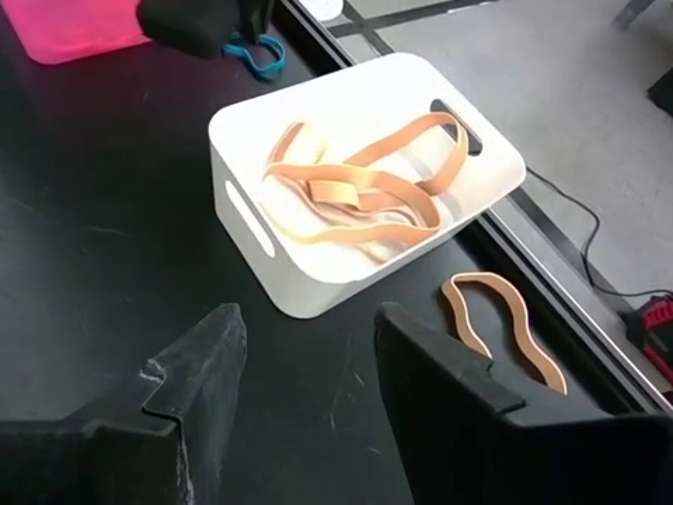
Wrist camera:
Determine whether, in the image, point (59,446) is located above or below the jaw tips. Below.
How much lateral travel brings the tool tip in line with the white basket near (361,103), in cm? right 5.8
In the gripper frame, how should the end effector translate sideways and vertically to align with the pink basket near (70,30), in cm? left 19.0, up 9.7
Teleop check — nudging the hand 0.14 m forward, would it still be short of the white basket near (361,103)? Yes.
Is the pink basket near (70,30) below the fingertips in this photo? No.
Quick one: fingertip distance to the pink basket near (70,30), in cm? 40.9
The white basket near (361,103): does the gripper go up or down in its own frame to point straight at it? up
